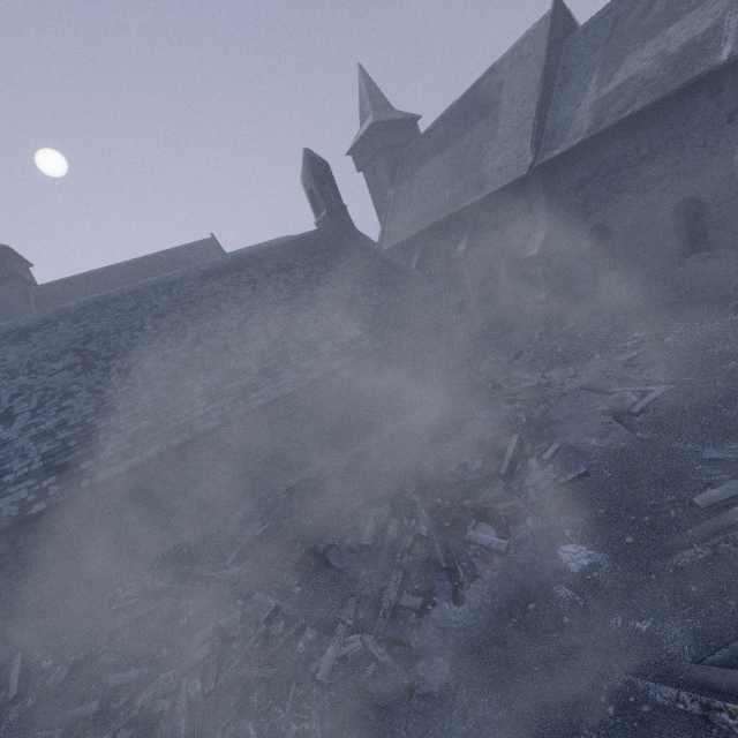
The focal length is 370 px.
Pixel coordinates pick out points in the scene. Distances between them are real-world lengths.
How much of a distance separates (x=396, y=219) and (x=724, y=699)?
2583 cm

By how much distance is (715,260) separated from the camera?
39.5ft

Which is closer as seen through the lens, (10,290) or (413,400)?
(413,400)

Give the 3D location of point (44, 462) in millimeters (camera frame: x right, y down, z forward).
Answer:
(-9580, 2774, 10891)

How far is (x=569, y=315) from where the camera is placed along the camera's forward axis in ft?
53.8

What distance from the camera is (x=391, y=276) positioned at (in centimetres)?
1780

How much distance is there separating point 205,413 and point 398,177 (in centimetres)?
2240

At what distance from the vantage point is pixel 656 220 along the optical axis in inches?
508

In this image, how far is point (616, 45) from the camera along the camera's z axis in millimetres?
13391

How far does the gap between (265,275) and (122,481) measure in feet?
33.9

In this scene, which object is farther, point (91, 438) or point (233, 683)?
point (91, 438)

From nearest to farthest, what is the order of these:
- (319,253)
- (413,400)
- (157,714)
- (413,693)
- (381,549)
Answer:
1. (413,693)
2. (157,714)
3. (381,549)
4. (413,400)
5. (319,253)

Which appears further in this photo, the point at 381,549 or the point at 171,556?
the point at 171,556

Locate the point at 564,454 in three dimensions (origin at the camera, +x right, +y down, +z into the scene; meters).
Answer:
(4.50, 1.98, 8.49)

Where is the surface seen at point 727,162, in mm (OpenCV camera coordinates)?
(10590, -6122, 10914)

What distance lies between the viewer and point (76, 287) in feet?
82.7

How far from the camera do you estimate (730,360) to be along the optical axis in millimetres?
9422

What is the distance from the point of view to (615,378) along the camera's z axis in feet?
36.2

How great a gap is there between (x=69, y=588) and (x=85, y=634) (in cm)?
283

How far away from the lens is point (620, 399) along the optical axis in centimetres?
970

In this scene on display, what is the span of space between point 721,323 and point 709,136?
557 centimetres

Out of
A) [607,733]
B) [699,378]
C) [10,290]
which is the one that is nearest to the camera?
[607,733]

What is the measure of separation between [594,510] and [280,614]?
5966 mm
